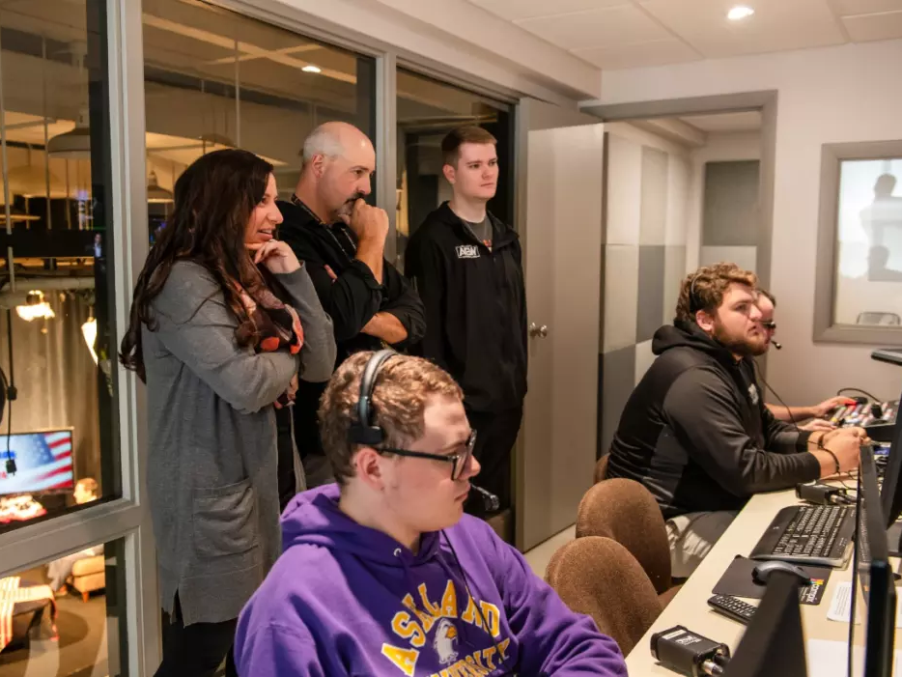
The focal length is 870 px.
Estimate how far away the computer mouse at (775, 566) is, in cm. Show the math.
Opposite edges: (752, 575), (810, 577)
Physical size ≈ 12.2 cm
Apparent size = √((810 − 752)² + (577 − 575)²) = 58 px
Distance = focal length × physical size ÷ apparent size = 870 × 12.2 ÷ 58 = 183.0 cm
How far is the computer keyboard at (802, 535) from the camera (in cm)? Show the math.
Opposite edges: (753, 548), (848, 557)
Physical size ≈ 23.2 cm
Apparent size = √((848 − 753)² + (557 − 548)²) = 95 px
Distance = focal length × physical size ÷ apparent size = 870 × 23.2 ÷ 95 = 212.5 cm
